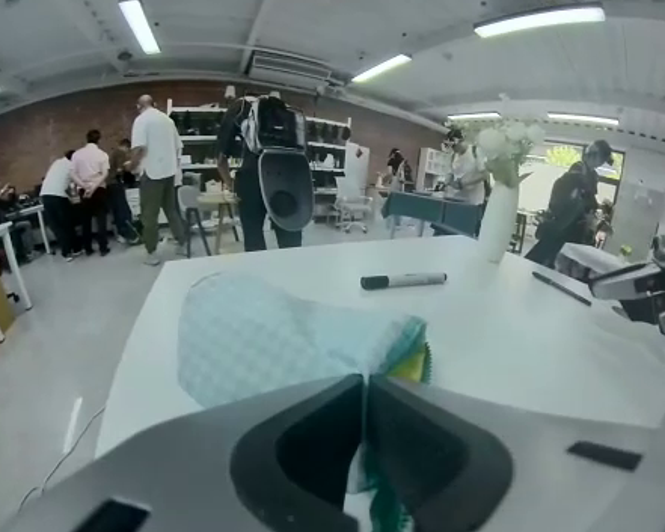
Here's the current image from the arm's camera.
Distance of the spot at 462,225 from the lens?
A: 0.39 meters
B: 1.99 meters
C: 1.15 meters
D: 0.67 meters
B: 1.99 meters

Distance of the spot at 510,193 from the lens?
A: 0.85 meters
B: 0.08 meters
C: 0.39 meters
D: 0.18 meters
C: 0.39 meters

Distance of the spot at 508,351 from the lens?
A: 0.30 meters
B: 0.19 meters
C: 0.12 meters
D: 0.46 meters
B: 0.19 meters

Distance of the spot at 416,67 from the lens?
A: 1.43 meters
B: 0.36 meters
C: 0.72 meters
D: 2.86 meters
D: 2.86 meters

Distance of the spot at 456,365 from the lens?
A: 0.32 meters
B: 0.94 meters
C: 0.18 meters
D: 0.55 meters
C: 0.18 meters

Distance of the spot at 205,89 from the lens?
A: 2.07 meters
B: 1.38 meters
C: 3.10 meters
C: 3.10 meters

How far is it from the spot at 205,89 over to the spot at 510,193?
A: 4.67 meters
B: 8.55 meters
A: 4.67 meters

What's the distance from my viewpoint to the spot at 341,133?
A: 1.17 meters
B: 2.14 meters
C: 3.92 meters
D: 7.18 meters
C: 3.92 meters

